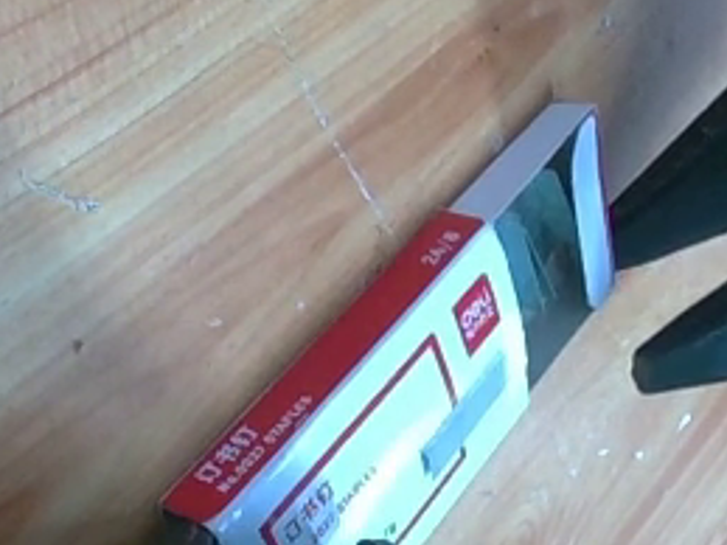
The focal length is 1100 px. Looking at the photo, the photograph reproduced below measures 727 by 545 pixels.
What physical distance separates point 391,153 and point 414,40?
1.6cm

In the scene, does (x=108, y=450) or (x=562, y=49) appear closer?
(x=108, y=450)

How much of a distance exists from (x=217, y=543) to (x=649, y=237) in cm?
11.5

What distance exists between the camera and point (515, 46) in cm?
19.0

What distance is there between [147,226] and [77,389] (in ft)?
0.070

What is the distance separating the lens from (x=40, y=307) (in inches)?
4.78

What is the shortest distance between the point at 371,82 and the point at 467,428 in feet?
0.188

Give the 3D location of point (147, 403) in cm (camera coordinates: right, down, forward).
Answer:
(-2.7, 1.7, 13.7)

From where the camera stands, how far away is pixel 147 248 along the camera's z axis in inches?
5.22

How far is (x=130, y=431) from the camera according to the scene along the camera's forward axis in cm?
13.5

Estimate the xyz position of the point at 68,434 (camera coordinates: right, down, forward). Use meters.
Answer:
(-0.035, 0.019, 0.127)

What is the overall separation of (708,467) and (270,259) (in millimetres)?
204

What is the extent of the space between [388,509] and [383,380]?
2.1 cm

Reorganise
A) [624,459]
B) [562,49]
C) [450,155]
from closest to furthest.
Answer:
[450,155] → [562,49] → [624,459]

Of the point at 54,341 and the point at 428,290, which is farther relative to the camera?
the point at 428,290

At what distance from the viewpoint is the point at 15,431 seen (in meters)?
0.121

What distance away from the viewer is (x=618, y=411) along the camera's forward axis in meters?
0.256

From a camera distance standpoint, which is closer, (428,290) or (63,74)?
(63,74)

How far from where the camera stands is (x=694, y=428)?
0.977 feet

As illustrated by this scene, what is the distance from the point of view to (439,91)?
0.175 meters

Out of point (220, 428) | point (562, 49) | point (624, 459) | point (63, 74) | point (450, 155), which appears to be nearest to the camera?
point (63, 74)

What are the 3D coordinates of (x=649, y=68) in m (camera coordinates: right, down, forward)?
(0.057, -0.040, 0.231)

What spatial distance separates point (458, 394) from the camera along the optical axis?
17.5 cm
